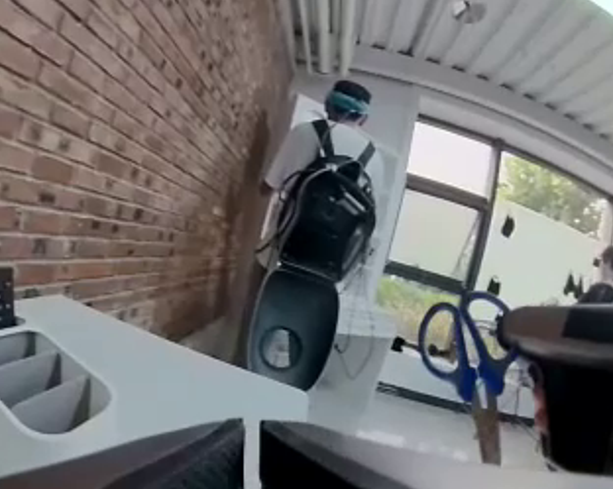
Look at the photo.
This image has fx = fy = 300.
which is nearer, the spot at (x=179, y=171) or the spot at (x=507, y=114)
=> the spot at (x=179, y=171)
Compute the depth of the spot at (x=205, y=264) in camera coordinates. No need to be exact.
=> Somewhere near 5 ft.
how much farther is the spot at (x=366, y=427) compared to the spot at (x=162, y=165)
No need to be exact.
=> Just about 3 ft.
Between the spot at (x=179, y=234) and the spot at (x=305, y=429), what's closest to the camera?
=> Should be the spot at (x=305, y=429).
